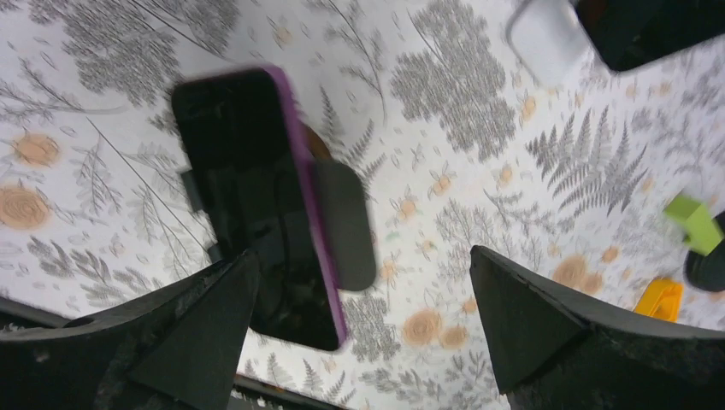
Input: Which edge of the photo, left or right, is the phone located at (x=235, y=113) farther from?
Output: right
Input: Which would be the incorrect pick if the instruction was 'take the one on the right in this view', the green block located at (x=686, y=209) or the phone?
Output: the phone
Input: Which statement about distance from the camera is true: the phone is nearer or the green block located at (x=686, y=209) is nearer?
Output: the phone is nearer
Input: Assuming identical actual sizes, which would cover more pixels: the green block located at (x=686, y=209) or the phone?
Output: the phone
